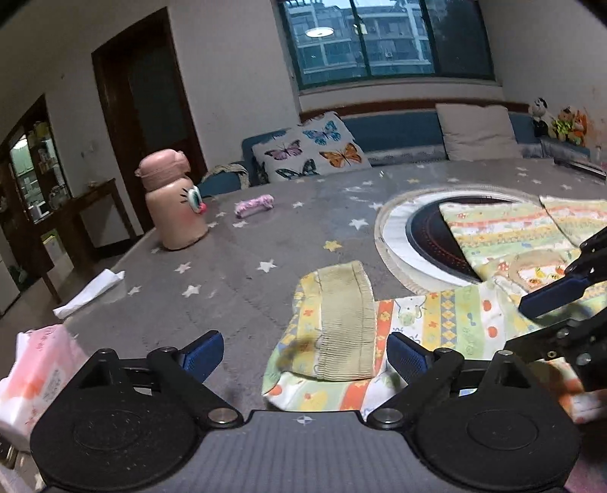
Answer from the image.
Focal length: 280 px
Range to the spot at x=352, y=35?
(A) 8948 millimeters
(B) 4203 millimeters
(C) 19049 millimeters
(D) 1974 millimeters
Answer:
(D) 1974 millimeters
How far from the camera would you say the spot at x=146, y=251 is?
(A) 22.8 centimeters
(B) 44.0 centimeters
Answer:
(B) 44.0 centimeters
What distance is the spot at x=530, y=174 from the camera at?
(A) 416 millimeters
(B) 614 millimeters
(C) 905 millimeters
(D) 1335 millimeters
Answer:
(A) 416 millimeters
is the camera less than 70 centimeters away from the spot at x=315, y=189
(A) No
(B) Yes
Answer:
(B) Yes
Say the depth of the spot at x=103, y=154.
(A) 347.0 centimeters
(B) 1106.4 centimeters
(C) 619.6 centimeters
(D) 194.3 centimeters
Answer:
(D) 194.3 centimeters
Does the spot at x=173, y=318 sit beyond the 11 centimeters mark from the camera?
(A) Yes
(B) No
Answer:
(A) Yes
